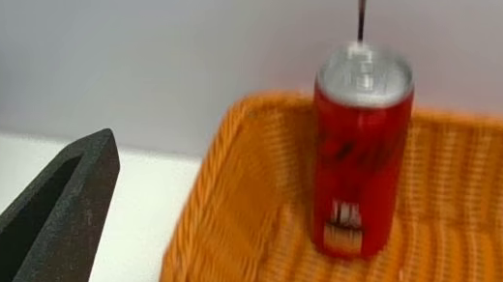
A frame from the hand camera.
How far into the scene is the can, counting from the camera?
Around 34.9 centimeters
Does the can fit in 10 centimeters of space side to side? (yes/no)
Yes
